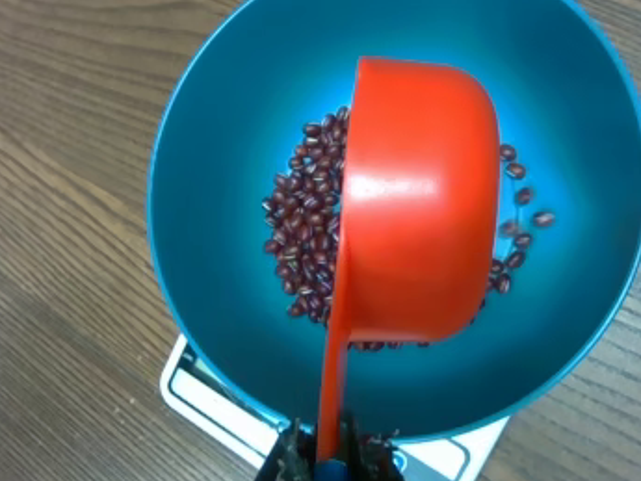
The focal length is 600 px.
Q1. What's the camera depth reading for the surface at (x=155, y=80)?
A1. 35.0cm.

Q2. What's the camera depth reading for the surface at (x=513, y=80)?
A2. 23.3cm.

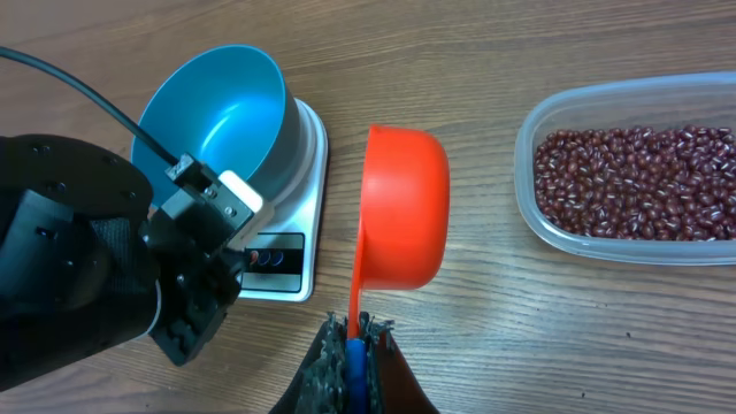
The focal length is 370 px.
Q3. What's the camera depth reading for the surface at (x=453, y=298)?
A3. 30.9cm.

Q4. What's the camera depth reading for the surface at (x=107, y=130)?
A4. 54.6cm.

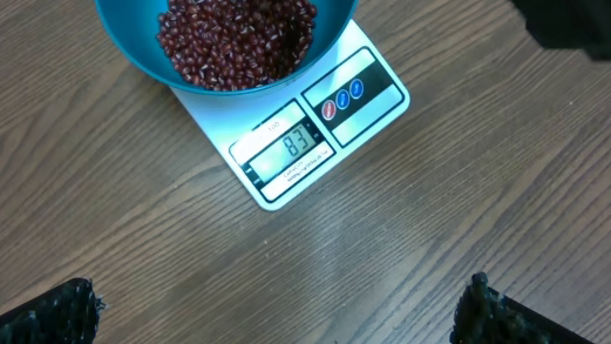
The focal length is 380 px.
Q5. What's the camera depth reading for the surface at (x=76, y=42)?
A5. 32.1cm.

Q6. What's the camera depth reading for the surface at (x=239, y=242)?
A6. 30.9cm.

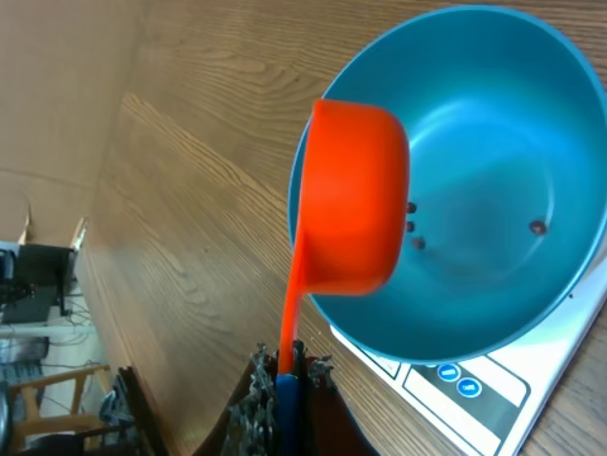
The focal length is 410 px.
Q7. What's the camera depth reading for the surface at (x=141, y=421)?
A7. 54.6cm.

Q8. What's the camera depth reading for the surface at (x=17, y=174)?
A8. 78.9cm.

